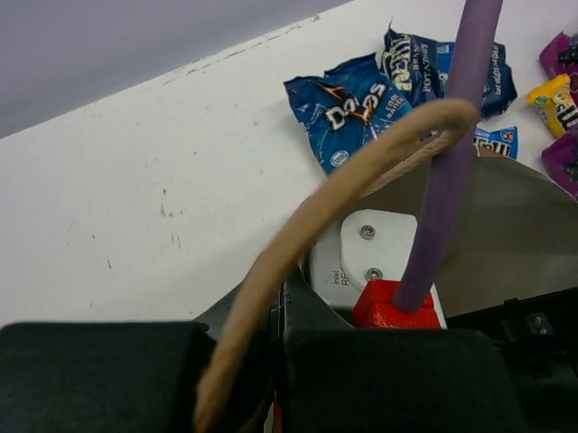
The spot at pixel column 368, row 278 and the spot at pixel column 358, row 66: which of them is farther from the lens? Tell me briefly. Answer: The more distant is the spot at pixel column 358, row 66.
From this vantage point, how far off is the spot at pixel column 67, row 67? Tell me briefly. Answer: It's about 523 mm away.
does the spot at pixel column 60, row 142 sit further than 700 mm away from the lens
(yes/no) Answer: no
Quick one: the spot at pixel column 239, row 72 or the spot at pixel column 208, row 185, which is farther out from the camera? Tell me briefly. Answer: Probably the spot at pixel column 239, row 72.
